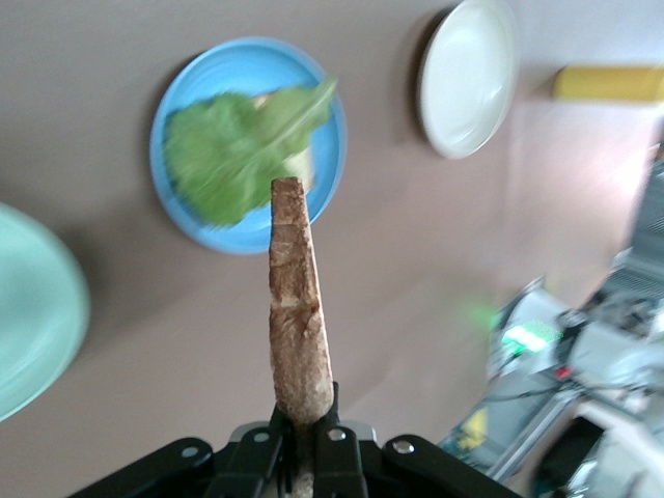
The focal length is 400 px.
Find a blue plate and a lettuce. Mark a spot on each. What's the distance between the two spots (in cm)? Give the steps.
Blue plate: at (252, 66), depth: about 37.3 cm
Lettuce: at (229, 145), depth: about 35.9 cm
Offset in the image plane: about 7.9 cm
Depth offset = 37.3 - 35.9 = 1.4 cm
Straight-line distance = sqrt(offset in the image plane^2 + depth offset^2) = sqrt(7.9^2 + 1.4^2) = 8.0 cm
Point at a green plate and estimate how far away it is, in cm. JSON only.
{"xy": [45, 300], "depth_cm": 32.8}
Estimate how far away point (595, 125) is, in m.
0.910
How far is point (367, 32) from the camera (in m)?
0.447
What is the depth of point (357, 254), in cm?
55.9
